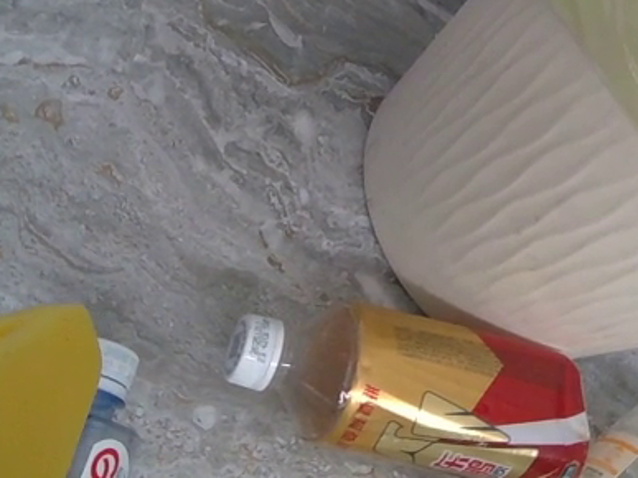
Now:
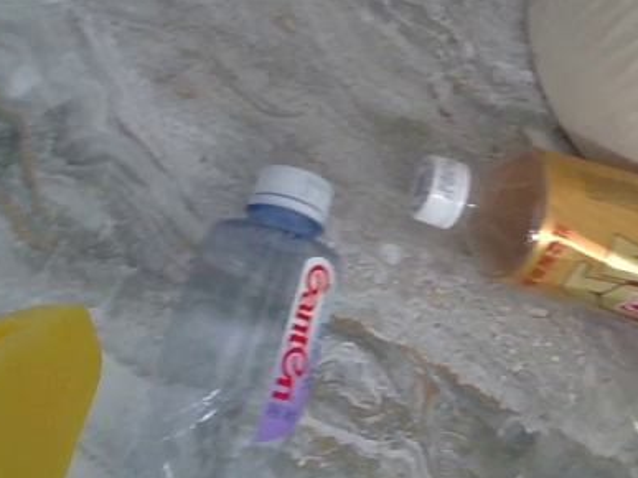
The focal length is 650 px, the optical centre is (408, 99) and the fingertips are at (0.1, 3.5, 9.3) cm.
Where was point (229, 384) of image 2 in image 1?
out of view
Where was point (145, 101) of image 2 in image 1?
out of view
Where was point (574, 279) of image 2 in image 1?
[386, 440]
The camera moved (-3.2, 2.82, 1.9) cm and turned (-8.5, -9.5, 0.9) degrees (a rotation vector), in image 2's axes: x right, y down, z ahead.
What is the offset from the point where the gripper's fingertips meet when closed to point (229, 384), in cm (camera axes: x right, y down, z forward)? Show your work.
In image 1: out of view, so can't triangulate
Estimated depth ≈ 23.2 cm
Right of the camera ≈ -6.5 cm
Down from the camera ≈ 10.3 cm
Offset = (right, down, depth) - fingertips = (-6.5, 10.3, 23.2) - (0.1, 3.5, 9.3) = (-6.6, 6.8, 13.9) cm
Between the fingers? no
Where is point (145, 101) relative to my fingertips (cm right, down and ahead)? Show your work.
In image 1: out of view, so can't triangulate
Estimated depth ≈ 28.8 cm
Right of the camera = (x - centre x) × depth / focal length = (145 - 408) × 28.8 / 650 = -11.7 cm
Down from the camera = (y - centre y) × depth / focal length = (101 - 99) × 28.8 / 650 = 0.1 cm
Offset = (right, down, depth) - fingertips = (-11.7, 0.1, 28.8) - (0.1, 3.5, 9.3) = (-11.8, -3.4, 19.5) cm
Between the fingers? no
